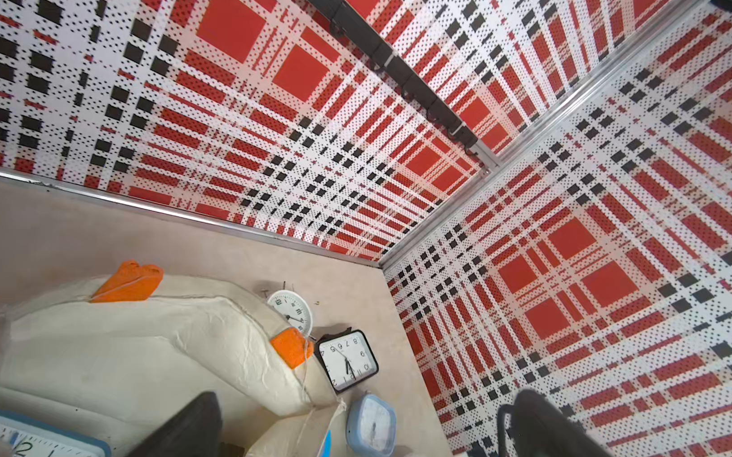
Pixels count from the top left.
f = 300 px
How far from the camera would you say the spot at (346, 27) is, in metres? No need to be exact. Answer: 0.43
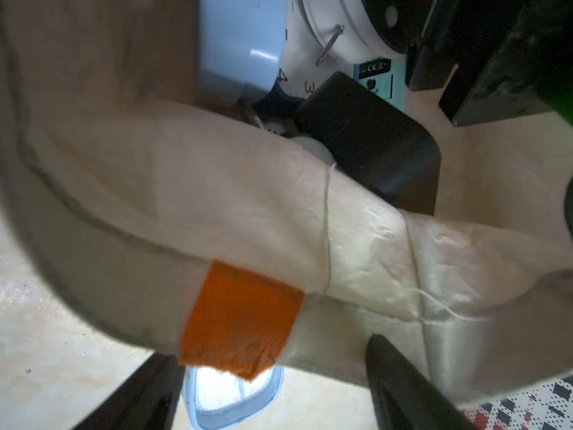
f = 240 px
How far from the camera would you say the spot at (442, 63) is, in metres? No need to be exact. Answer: 0.11
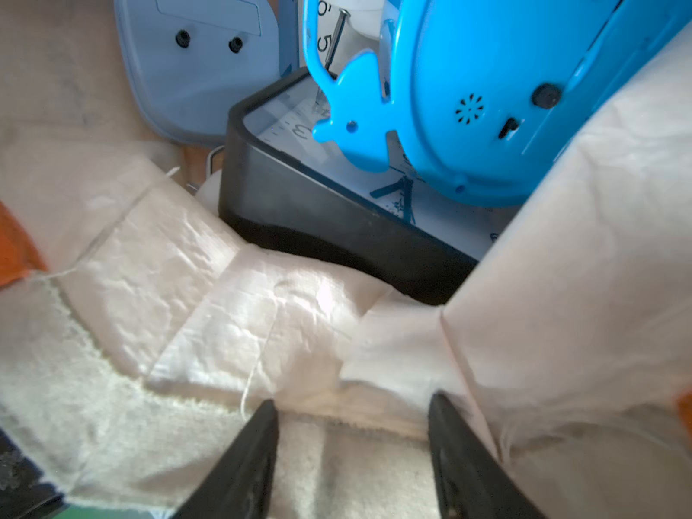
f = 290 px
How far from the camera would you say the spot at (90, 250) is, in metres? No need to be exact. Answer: 0.12
